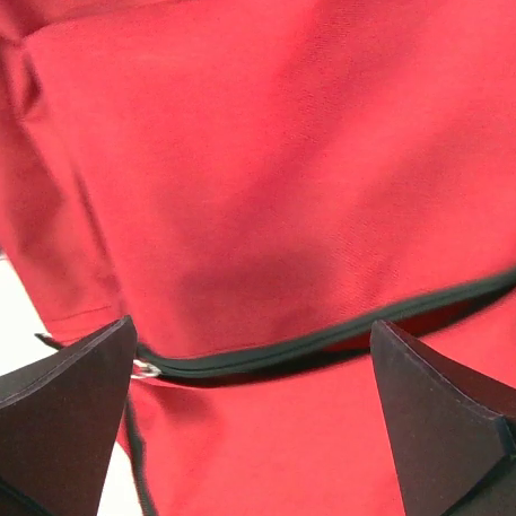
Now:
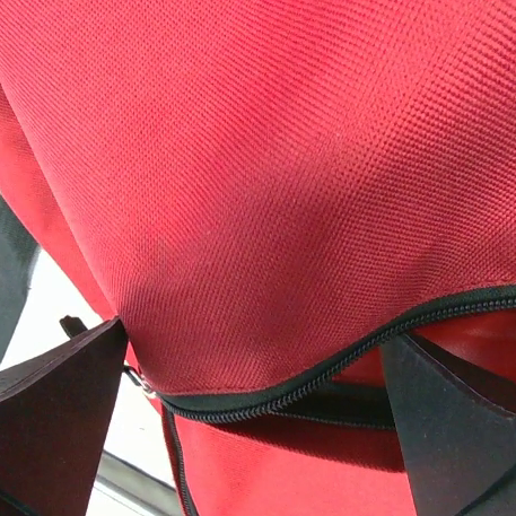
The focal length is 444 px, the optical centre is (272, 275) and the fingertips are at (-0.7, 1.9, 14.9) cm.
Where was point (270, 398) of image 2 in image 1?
[270, 354]
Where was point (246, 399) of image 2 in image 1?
[254, 353]
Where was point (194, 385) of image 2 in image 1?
[211, 348]
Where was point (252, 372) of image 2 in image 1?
[264, 337]
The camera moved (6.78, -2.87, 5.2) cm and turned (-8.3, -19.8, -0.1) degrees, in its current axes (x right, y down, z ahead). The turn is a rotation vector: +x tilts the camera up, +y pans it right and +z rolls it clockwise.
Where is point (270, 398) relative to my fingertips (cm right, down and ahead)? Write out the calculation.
Same point in image 1: (270, 354)
Lens distortion: small
Corrected for the turn = (270, 354) rotated by (8.3, 19.8, 0.1) degrees = (429, 291)
Shift in x = 429 - 270 = 159 px
Pixels from centre = 429 - 272 = 157 px
Depth = (focal length * move right - pixels from centre * move ahead) / shift = (444 * 6.78 - 157 * 5.2) / 159 = (3010.32 - 816.4) / 159 = 2193.92 / 159 = 13.8 cm
Right of the camera = (x - centre x) * depth / focal length = (270 - 272) * 13.8 / 444 = -0.1 cm
Down from the camera = (y - centre y) * depth / focal length = (398 - 275) * 13.8 / 444 = 3.8 cm
From the fingertips = (right, down, depth) - fingertips = (-0.1, 3.8, 13.8) - (-0.7, 1.9, 14.9) = (0.6, 1.9, -1.1) cm
Between the fingers? yes
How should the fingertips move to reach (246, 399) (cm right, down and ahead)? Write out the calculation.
Same point in image 1: (254, 353)
Lens distortion: small
Corrected for the turn = (254, 353) rotated by (8.3, 19.8, 0.1) degrees = (411, 289)
Shift in x = 411 - 246 = 165 px
Pixels from centre = 411 - 272 = 139 px
Depth = (focal length * move right - pixels from centre * move ahead) / shift = (444 * 6.78 - 139 * 5.2) / 165 = (3010.32 - 722.8) / 165 = 2287.52 / 165 = 13.9 cm
Right of the camera = (x - centre x) * depth / focal length = (246 - 272) * 13.9 / 444 = -0.8 cm
Down from the camera = (y - centre y) * depth / focal length = (399 - 275) * 13.9 / 444 = 3.9 cm
From the fingertips = (right, down, depth) - fingertips = (-0.8, 3.9, 13.9) - (-0.7, 1.9, 14.9) = (-0.1, 2.0, -1.0) cm
Between the fingers? yes
